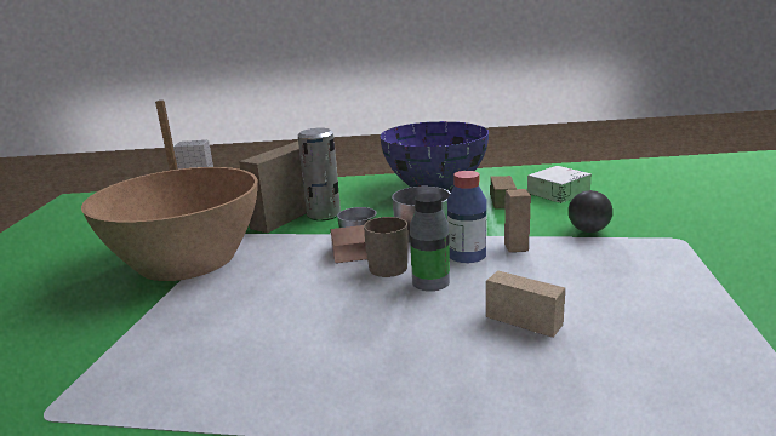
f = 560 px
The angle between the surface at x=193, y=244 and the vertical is 24 degrees.
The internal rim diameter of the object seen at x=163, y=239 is 203 mm.
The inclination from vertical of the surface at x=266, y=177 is 1 degree.
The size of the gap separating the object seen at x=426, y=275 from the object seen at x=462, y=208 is 39 mm.
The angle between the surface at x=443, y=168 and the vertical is 23 degrees.
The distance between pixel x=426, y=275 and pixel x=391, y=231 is 96 mm.
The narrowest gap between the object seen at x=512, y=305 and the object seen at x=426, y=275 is 68 mm.
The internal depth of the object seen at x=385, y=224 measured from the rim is 55 mm.
